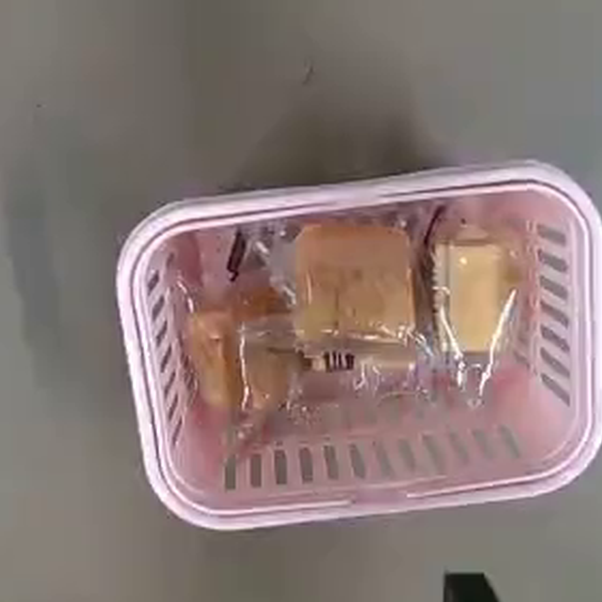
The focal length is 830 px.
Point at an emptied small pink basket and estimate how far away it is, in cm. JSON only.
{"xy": [397, 457], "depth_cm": 53.4}
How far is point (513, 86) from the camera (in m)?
0.58
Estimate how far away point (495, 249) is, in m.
0.52
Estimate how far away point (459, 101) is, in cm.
58.6
